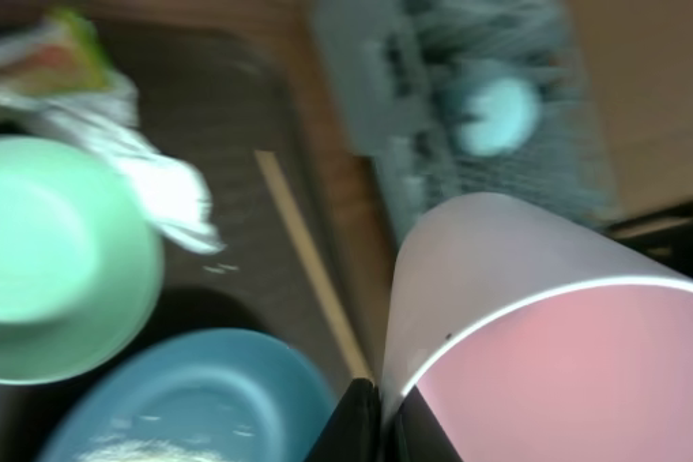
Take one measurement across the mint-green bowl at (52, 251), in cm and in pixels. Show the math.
True size ≈ 12.0 cm
Edge pixels: (51, 142), (51, 380)
Size in the image = 380 - 142 = 238 px
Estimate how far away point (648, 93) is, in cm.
72.4
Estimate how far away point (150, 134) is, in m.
0.316
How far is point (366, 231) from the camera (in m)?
0.469
